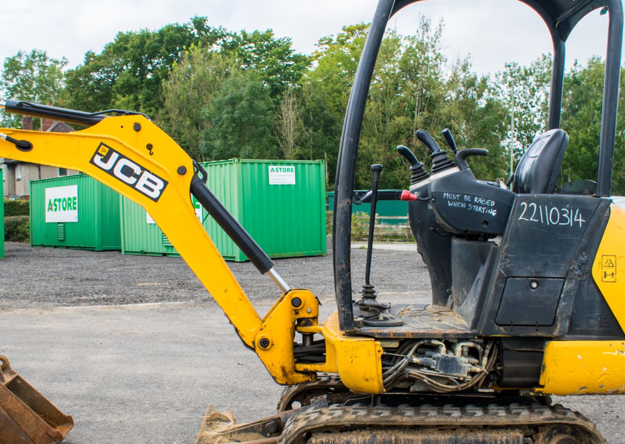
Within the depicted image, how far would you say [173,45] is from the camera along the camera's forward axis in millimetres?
55086

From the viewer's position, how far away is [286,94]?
43.6 m

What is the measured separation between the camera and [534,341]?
368 cm

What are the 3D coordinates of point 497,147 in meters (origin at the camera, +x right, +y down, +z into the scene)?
(9.61, -3.88, 36.65)

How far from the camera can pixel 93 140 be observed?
4.05m

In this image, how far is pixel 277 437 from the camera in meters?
4.05

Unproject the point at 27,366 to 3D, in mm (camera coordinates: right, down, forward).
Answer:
(-2766, 1400, 6699)

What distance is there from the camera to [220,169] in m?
19.1

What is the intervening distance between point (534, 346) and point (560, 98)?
179 centimetres

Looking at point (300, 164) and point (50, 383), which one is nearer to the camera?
point (50, 383)

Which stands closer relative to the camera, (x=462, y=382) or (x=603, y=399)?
(x=462, y=382)

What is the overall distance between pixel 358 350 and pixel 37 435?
216 centimetres

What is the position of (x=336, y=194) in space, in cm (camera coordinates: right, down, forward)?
(12, -14, 356)

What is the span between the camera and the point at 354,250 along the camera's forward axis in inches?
891

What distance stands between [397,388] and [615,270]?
50.5 inches

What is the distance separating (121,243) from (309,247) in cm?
805

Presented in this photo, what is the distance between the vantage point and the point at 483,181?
3842 millimetres

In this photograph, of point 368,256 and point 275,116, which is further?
point 275,116

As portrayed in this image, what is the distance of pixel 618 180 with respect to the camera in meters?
43.3

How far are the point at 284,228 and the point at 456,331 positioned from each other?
51.3 feet

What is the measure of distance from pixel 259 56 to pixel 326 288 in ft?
142

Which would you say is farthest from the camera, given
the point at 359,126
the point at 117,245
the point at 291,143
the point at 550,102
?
the point at 291,143

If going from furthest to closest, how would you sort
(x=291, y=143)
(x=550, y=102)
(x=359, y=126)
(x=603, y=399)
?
(x=291, y=143) > (x=603, y=399) > (x=550, y=102) > (x=359, y=126)
